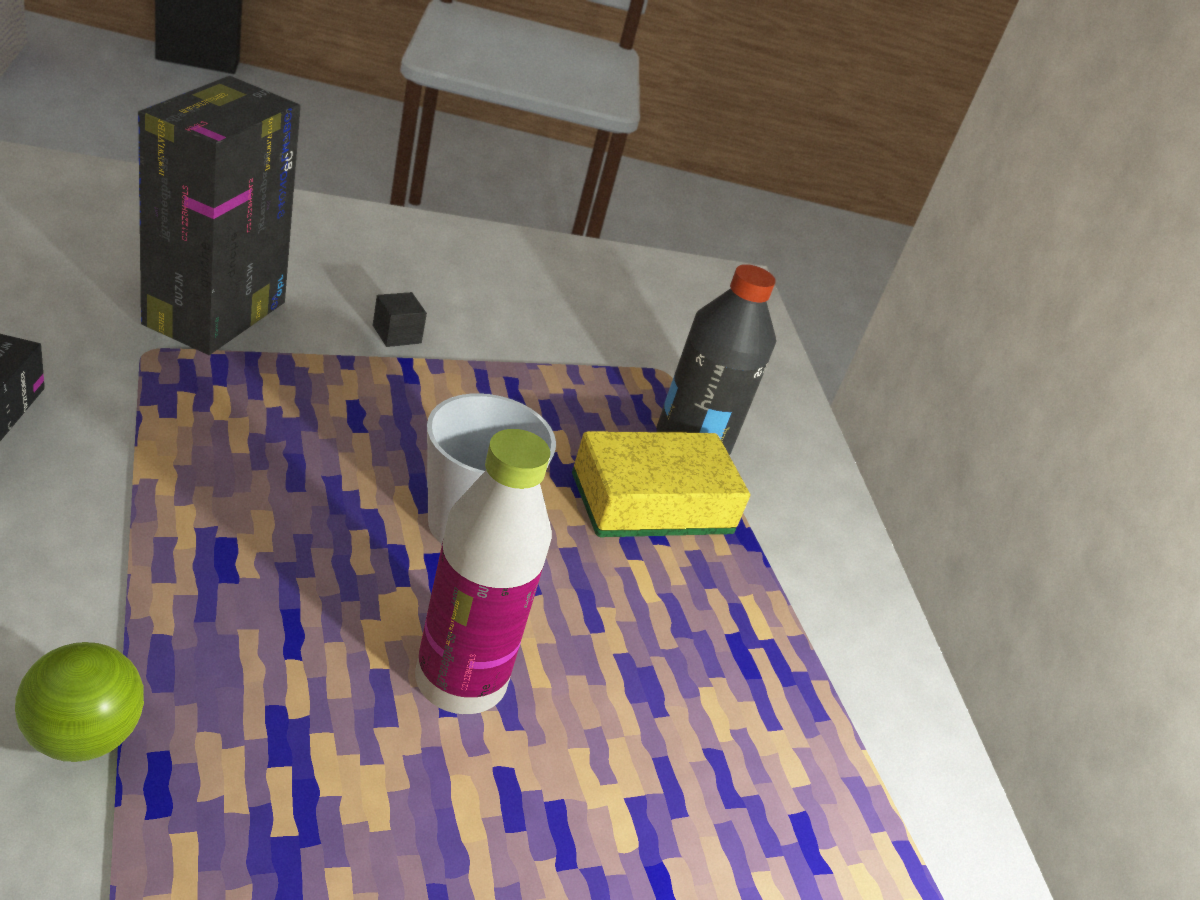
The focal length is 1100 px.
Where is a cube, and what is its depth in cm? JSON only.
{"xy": [399, 319], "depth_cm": 86.7}
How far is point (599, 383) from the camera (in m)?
0.908
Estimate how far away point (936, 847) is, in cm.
63.2
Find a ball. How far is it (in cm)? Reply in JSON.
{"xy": [79, 701], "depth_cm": 51.1}
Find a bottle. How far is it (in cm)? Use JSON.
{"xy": [723, 360], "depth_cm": 79.9}
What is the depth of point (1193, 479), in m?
0.749
